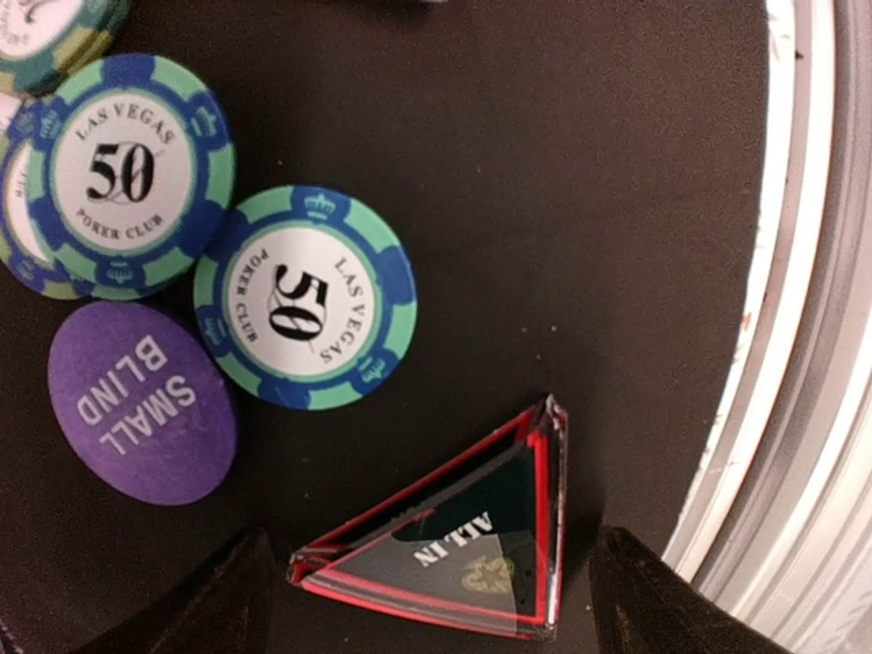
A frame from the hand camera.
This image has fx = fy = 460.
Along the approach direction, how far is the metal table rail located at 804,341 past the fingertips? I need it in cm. 3.3
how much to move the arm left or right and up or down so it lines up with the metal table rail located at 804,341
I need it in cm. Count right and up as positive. (+11.1, +3.5)
